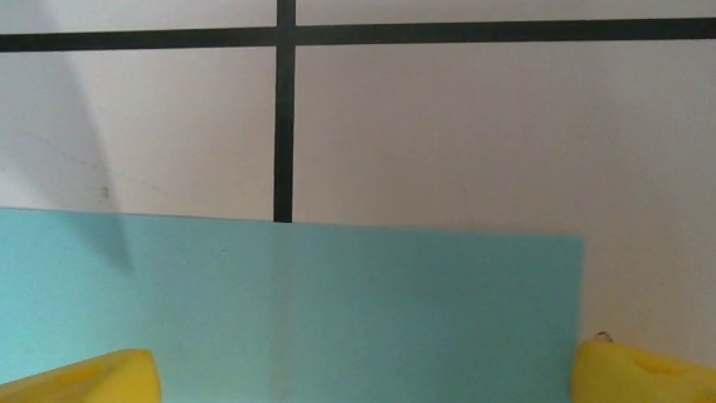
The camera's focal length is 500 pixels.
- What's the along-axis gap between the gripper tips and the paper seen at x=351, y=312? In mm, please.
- 10 millimetres
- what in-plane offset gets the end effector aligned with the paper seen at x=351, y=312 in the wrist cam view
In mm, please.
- 2 millimetres to the left, 6 millimetres up
